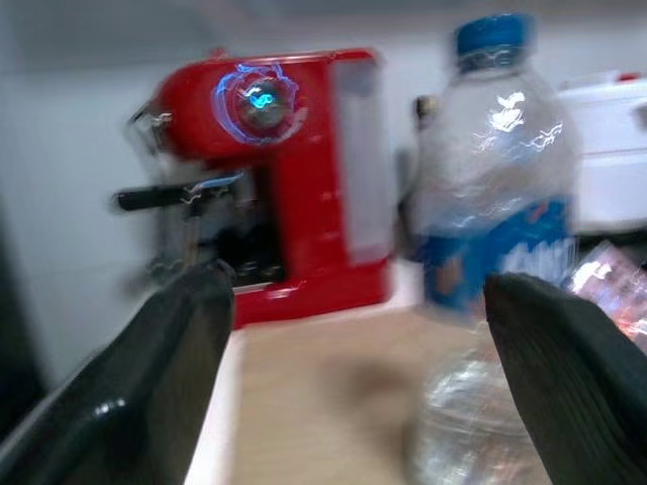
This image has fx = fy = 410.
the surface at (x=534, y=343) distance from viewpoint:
0.08 m
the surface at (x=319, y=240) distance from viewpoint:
0.44 m
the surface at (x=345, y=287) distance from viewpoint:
0.45 m
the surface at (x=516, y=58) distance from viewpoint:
0.15 m
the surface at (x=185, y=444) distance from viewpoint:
0.07 m
